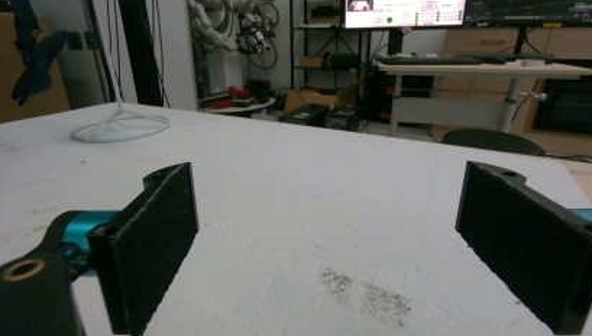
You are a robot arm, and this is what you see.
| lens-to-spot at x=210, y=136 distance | 44.4 cm |
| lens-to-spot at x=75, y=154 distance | 38.4 cm |
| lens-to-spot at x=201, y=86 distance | 282.0 cm |
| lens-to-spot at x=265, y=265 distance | 19.7 cm |
